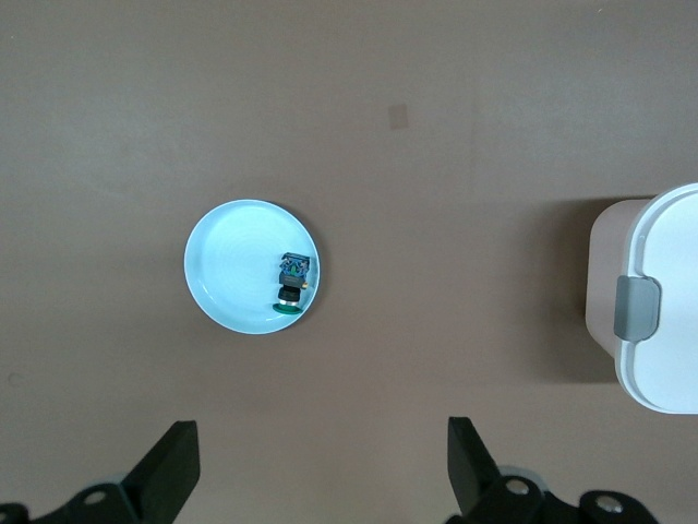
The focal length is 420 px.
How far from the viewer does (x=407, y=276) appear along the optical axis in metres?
0.57

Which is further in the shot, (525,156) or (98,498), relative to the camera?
(525,156)

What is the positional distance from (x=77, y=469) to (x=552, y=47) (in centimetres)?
91.3

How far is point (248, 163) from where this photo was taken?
0.56 metres

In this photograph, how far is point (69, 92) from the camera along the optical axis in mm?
552

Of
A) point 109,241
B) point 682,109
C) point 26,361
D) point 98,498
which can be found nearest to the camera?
point 98,498

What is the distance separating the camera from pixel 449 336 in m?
0.59

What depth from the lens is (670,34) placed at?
49.7cm

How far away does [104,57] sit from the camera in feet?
1.77

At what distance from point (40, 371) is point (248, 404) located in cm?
32.2

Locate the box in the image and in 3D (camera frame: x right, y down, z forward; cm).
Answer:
(660, 317), at (30.2, 4.9, 41.1)

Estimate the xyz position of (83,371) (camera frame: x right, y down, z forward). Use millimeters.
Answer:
(-406, 158, 632)

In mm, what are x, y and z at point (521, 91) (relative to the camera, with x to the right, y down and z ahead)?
(209, -217, 519)

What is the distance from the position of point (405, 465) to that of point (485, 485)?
22.59 inches

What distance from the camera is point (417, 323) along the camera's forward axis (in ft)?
1.92

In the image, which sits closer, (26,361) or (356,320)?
(356,320)

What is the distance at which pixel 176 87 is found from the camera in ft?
1.78

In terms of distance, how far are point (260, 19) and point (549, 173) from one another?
0.41 metres
